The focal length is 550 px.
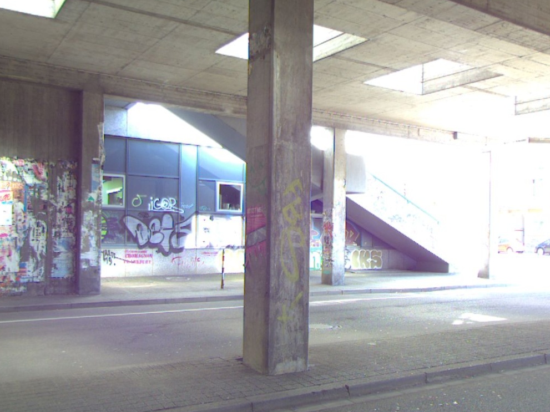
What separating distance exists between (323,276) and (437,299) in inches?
177

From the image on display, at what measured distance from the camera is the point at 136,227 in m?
16.6

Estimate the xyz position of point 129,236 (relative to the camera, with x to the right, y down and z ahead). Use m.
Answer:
(-4.40, 0.88, 16.45)

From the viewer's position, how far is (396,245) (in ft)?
71.9

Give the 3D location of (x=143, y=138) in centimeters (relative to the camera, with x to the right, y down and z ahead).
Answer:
(-403, -198, 1678)

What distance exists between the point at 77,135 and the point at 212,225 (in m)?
6.54

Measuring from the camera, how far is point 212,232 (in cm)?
1790

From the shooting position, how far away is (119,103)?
16.4m

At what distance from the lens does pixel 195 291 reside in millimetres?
12642

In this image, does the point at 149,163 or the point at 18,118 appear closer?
the point at 18,118

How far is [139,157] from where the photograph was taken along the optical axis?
16.6 metres

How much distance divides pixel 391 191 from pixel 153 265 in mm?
10310

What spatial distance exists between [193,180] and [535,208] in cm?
4476

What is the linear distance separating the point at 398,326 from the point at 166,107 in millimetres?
9816

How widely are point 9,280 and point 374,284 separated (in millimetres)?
9322

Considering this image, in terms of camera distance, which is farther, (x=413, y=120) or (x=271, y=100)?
(x=413, y=120)

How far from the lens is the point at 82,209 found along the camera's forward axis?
12.2 meters

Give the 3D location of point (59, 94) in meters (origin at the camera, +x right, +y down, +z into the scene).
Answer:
(-4.81, -2.37, 12.21)

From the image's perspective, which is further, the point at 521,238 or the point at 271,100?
the point at 521,238

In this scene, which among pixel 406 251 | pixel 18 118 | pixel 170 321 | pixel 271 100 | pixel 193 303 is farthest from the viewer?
pixel 406 251

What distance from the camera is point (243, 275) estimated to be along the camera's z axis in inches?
215

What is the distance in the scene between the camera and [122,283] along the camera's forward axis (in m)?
14.0

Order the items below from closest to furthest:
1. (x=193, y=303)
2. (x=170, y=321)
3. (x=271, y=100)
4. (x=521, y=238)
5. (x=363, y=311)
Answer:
(x=271, y=100)
(x=170, y=321)
(x=363, y=311)
(x=193, y=303)
(x=521, y=238)
